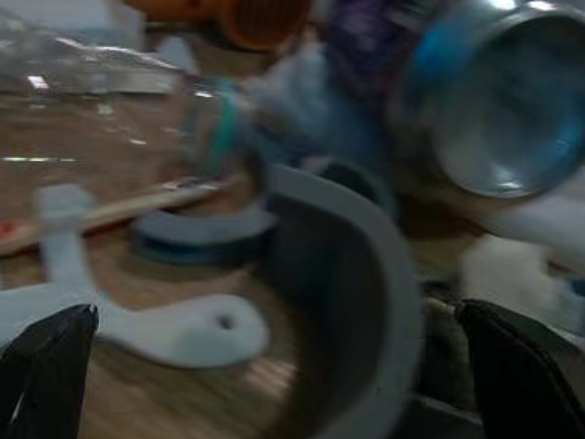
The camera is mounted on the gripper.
Which one is more distant from the lens: pixel [569, 107] or pixel [249, 192]? -> pixel [249, 192]
I'm trying to figure out if pixel [181, 401] or pixel [526, 101] is closer to the camera. Which? -> pixel [181, 401]
Find the difference in distance from the camera, pixel [189, 170] versus pixel [135, 325]. [millimeters] Leave out the unit. -> 46
How far back from the lens is pixel [249, 228]? [millimeters] Leave out the unit. -> 181
